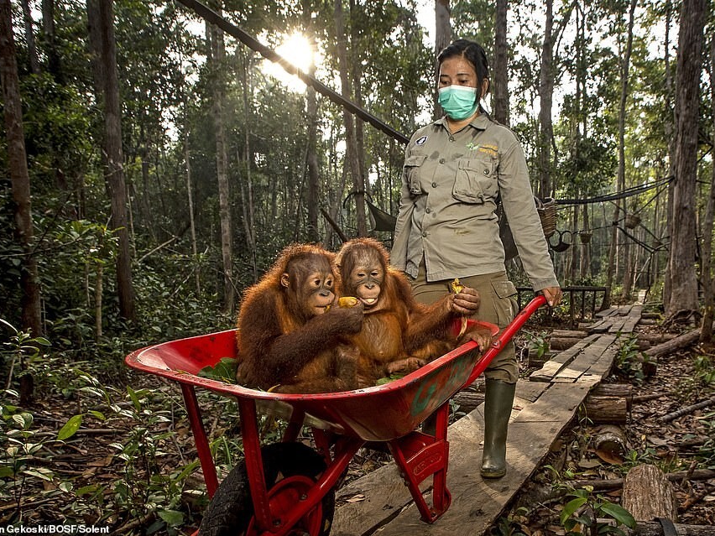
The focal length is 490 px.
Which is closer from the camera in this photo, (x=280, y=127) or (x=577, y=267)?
(x=280, y=127)

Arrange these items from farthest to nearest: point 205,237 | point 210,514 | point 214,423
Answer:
1. point 205,237
2. point 214,423
3. point 210,514

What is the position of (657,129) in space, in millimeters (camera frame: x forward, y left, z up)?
(16977, -10514, 4851)

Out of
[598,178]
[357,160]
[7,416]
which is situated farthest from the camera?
[598,178]

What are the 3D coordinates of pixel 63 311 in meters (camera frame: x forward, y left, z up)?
(6.02, 3.59, -0.53)

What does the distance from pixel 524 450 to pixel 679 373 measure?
12.3 feet

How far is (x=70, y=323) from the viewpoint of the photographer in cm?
561

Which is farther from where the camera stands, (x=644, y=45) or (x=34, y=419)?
(x=644, y=45)

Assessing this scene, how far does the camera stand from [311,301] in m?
1.86

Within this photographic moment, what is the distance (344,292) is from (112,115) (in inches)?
215

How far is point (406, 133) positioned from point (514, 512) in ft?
58.7

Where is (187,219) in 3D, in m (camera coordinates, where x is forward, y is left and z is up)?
(19.19, 6.63, 1.90)

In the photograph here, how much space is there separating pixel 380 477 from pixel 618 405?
2.20 meters

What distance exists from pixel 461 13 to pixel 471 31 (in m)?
1.02

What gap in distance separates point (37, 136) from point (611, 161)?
14.8 m

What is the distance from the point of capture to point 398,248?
2.78 meters

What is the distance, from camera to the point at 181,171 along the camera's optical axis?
21580 millimetres

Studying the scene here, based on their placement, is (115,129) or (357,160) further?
(357,160)

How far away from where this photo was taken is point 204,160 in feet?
68.6

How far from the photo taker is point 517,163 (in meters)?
2.48

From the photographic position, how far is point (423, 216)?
2579 mm

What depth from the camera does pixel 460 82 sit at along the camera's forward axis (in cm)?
245

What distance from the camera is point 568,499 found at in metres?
2.51
